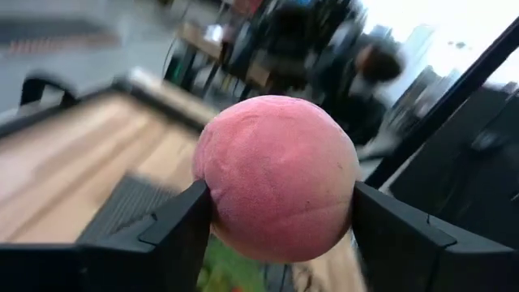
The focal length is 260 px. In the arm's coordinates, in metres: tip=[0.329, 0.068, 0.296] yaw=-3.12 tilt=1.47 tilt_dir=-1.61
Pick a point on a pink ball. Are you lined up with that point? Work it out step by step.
Pink ball: pixel (276, 163)
Where the gripper would land if it went straight down: (285, 193)
Error right in the picture: about -0.014 m
Error up in the picture: about -0.011 m (as if seen from straight overhead; perspective puts the point's pixel above the landing spot)
Picture right, in the arm's axes = (cos(yaw), sin(yaw)) = (cos(-3.12), sin(-3.12)) = (-1.000, -0.022)
Picture up, in the arm's axes = (-sin(yaw), cos(yaw)) = (0.022, -1.000)
Move = error right * picture right + error up * picture up = -0.014 * (-1.000, -0.022) + (-0.011) * (0.022, -1.000) = (0.014, 0.011) m
Target = tip + move = (0.329, 0.068) + (0.014, 0.011) = (0.343, 0.079) m
Distance to move = sqrt(0.014^2 + 0.011^2) = 0.018 m
Lined up (within 0.02 m)? 0.018 < 0.02, so yes
